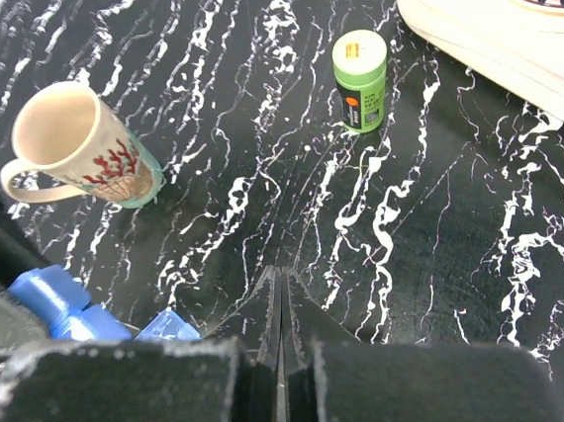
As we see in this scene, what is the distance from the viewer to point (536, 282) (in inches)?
14.14

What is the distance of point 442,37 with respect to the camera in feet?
1.406

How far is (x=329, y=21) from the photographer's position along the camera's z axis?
51.0 centimetres

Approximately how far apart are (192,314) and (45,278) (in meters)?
0.257

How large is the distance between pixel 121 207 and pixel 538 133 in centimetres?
48.4

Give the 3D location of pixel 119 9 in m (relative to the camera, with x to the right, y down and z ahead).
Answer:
(-0.249, -0.309, 0.602)

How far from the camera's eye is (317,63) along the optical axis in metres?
0.492

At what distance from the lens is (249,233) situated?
43.7cm

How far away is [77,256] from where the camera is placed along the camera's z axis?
475 mm

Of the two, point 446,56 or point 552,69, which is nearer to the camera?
point 552,69

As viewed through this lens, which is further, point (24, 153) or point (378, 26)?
point (378, 26)

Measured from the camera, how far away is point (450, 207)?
39.9 centimetres

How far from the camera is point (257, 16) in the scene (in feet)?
1.766

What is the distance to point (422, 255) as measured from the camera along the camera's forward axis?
0.390m

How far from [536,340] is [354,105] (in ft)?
0.921

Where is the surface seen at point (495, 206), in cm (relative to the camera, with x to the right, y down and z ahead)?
(21.7, -0.5, 39.0)

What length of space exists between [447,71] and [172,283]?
1.310ft

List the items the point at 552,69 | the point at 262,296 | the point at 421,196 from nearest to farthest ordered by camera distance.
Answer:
the point at 262,296
the point at 552,69
the point at 421,196

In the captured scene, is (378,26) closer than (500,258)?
No

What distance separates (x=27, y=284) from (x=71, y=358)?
0.170 m

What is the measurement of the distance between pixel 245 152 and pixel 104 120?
0.534 ft

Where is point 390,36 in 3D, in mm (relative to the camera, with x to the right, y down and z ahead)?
(134, -217, 483)

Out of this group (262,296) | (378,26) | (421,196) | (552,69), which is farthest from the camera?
(378,26)
